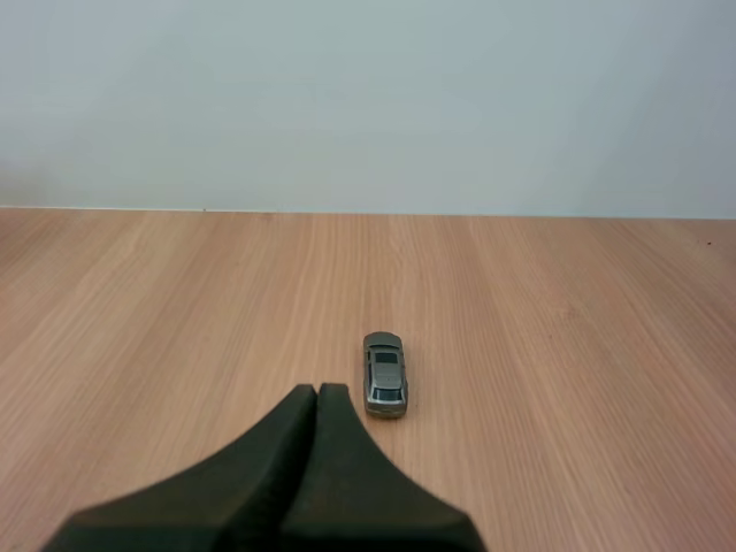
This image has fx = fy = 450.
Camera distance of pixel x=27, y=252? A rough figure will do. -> Roughly 41cm.
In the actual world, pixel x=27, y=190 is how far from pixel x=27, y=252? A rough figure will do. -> roughly 11cm
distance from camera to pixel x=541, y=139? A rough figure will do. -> 44cm or so.
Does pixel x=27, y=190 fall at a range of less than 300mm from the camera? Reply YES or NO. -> NO.
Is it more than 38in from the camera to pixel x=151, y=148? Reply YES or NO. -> NO.
